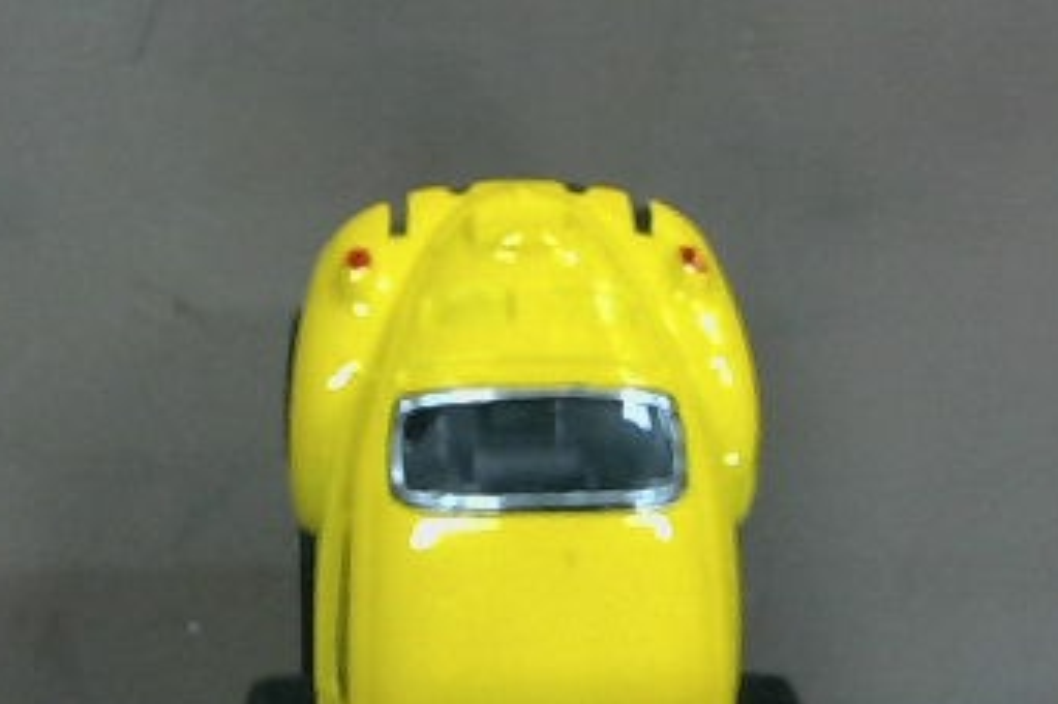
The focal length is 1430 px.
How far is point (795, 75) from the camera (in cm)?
17.6
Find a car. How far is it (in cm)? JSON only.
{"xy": [519, 355], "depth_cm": 12.8}
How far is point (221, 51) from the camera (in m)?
0.173
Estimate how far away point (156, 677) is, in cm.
18.6
